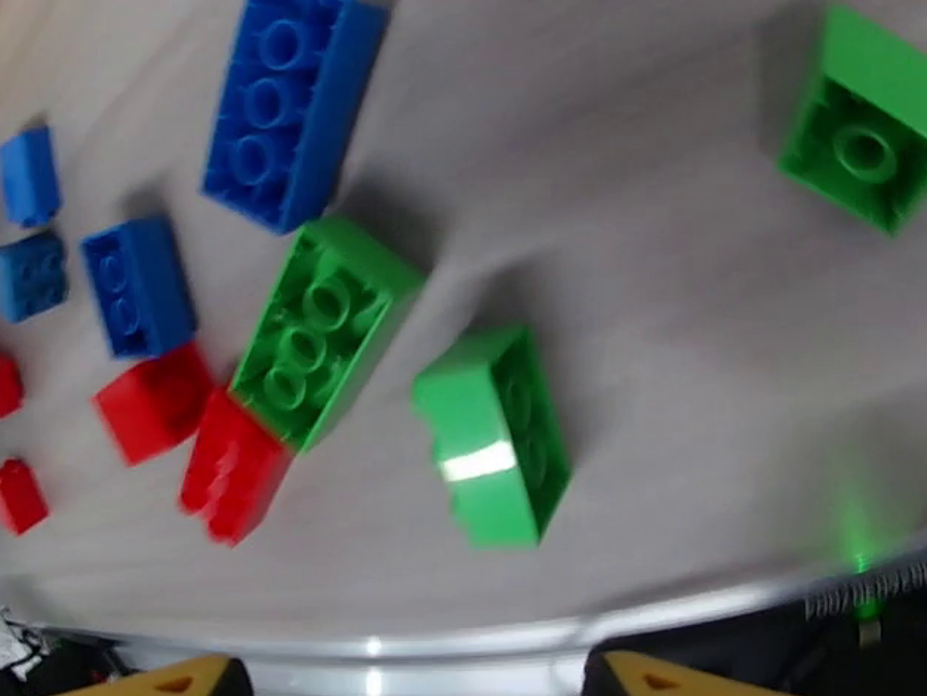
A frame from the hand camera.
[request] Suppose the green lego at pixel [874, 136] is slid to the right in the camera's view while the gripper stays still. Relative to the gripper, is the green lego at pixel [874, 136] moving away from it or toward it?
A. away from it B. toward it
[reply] A
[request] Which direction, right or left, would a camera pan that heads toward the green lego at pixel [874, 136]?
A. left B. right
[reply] B
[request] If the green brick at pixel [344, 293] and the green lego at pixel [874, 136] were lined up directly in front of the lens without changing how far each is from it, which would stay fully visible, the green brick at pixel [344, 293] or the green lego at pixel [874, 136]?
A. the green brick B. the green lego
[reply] B
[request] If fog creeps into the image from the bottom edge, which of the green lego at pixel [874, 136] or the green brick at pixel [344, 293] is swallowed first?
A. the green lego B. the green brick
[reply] B
